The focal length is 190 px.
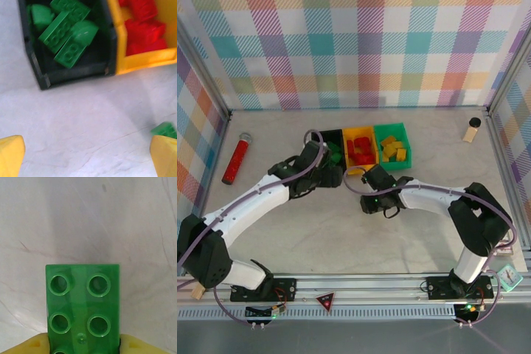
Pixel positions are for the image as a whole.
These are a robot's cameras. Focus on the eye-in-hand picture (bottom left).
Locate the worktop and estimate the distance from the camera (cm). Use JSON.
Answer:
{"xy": [0, 214], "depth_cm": 12.7}

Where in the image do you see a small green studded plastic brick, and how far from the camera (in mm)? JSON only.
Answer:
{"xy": [82, 307], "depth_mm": 79}

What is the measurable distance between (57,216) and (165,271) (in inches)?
2.80

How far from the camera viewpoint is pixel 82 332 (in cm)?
7.9

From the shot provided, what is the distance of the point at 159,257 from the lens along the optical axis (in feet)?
0.354

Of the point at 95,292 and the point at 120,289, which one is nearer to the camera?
the point at 95,292

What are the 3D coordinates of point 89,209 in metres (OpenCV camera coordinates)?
(0.001, -0.033, 0.115)

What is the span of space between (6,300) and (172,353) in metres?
0.109

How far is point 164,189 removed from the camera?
0.106 m

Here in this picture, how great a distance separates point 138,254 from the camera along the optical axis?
11.0 centimetres

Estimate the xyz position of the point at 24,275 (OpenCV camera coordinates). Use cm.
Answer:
(-4.2, 0.7, 12.5)

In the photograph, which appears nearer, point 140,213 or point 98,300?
point 98,300

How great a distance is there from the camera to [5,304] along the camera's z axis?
12.8cm

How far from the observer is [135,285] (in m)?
0.111

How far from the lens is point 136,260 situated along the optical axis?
110 mm

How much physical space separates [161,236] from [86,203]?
4.7cm

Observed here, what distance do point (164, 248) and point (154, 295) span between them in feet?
0.086

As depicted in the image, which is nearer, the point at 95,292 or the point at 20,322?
the point at 95,292

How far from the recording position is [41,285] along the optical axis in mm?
123
